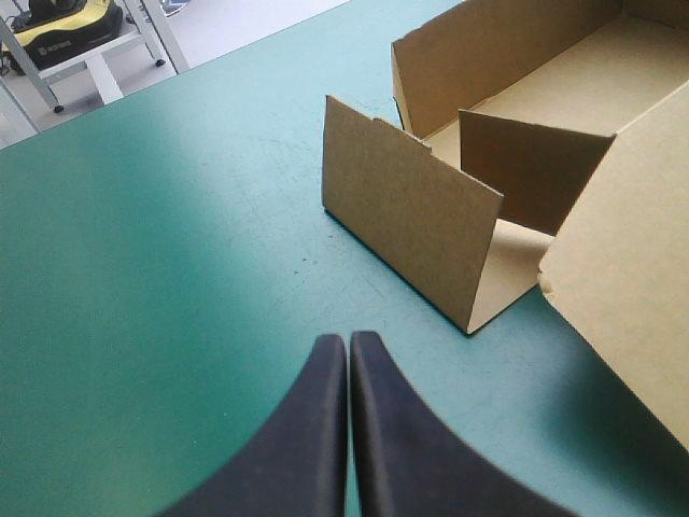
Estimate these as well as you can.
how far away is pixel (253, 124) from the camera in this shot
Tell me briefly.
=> Pixel (253, 124) sits 0.591 m from the camera.
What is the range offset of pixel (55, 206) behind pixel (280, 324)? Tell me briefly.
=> Measured from the camera, pixel (55, 206) sits behind pixel (280, 324) by 0.177 m.
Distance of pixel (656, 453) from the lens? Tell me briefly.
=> Pixel (656, 453) sits 0.271 m from the camera.
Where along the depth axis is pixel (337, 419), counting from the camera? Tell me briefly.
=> The distance from the camera to pixel (337, 419) is 0.087 m.
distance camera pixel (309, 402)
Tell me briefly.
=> The estimated depth of pixel (309, 402) from the camera is 0.086 m.
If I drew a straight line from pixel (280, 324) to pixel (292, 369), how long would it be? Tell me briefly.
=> The real-world distance between pixel (280, 324) and pixel (292, 369) is approximately 0.040 m.
